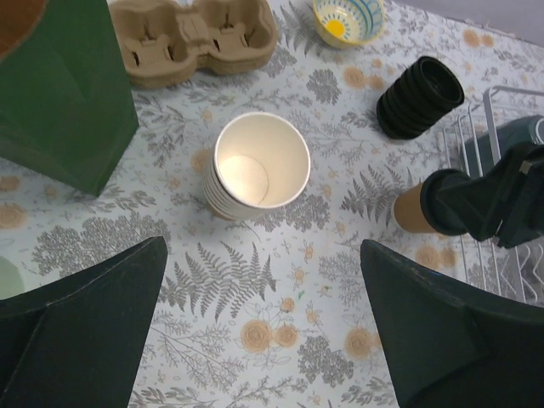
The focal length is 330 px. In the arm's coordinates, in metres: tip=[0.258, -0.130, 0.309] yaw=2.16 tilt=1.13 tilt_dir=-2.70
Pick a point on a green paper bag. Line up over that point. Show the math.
Green paper bag: at (64, 102)
Going straight down, the gripper lands at: (193, 271)
Error right in the image ≈ -0.116 m
Error up in the image ≈ 0.106 m
Image right, in the arm's axes = (cos(yaw), sin(yaw)) = (cos(2.16), sin(2.16)) = (-0.556, 0.831)
Image up, in the arm's axes = (-sin(yaw), cos(yaw)) = (-0.831, -0.556)
Move = error right × image right + error up × image up = -0.116 × (-0.556, 0.831) + 0.106 × (-0.831, -0.556) = (-0.024, -0.155) m
New position = tip + move = (0.258, -0.130) + (-0.024, -0.155) = (0.234, -0.285) m
Length of the move = √((-0.024)² + (-0.155)²) = 0.157 m
Lined up to begin with (within 0.02 m)? 0.157 ≥ 0.02, so no
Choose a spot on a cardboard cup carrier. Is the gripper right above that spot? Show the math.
Cardboard cup carrier: at (195, 38)
Going straight down, the gripper lands at: (193, 271)
Error right in the image ≈ -0.020 m
Error up in the image ≈ 0.281 m
Image right, in the arm's axes = (cos(yaw), sin(yaw)) = (cos(2.16), sin(2.16)) = (-0.556, 0.831)
Image up, in the arm's axes = (-sin(yaw), cos(yaw)) = (-0.831, -0.556)
Move = error right × image right + error up × image up = -0.020 × (-0.556, 0.831) + 0.281 × (-0.831, -0.556) = (-0.222, -0.173) m
New position = tip + move = (0.258, -0.130) + (-0.222, -0.173) = (0.036, -0.303) m
Length of the move = √((-0.222)² + (-0.173)²) = 0.281 m
Lined up (within 0.02 m)? 0.281 ≥ 0.02, so no
